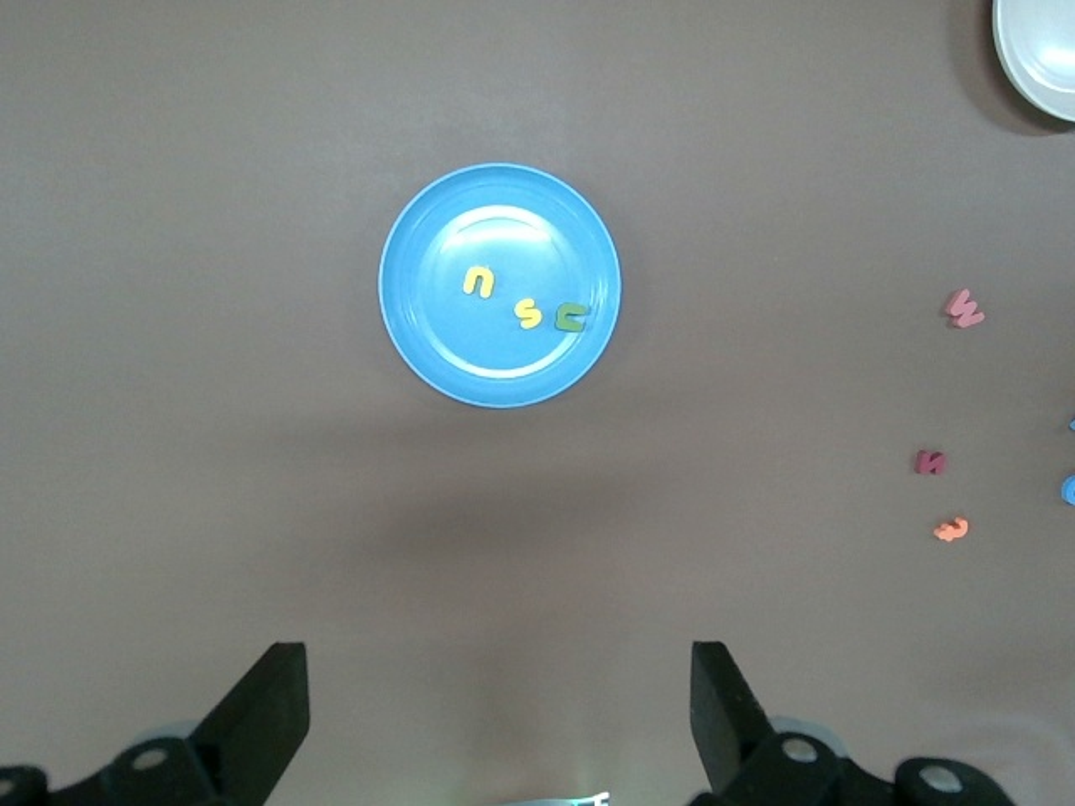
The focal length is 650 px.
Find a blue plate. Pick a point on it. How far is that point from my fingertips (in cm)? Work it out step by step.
Where the fingertips would meet: pixel (501, 656), depth ≈ 16.4 cm
Blue plate: pixel (498, 261), depth ≈ 54.7 cm
Forward = object depth - fingertip depth = 54.7 - 16.4 = 38.3 cm
Right of the fingertips ≈ -2.7 cm
Down from the fingertips ≈ -18.8 cm
Straight-line distance = √(forward² + right² + down²) = √(38.3² + (-2.7)² + (-18.8)²) = 42.8 cm
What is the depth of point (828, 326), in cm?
59.2
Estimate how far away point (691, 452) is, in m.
0.605
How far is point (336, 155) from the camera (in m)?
0.522
